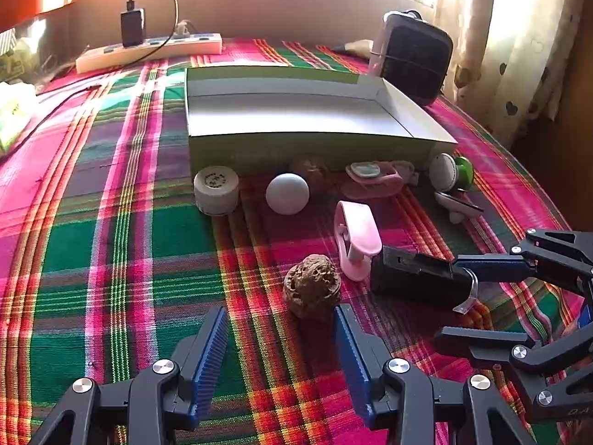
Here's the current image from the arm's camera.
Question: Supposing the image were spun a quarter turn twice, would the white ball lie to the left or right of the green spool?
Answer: right

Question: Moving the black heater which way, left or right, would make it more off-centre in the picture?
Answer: right

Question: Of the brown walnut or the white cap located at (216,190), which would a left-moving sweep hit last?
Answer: the white cap

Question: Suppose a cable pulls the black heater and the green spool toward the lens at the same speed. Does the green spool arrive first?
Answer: yes

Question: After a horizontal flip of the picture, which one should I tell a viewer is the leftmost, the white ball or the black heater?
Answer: the black heater

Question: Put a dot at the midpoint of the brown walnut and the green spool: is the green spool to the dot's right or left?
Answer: right

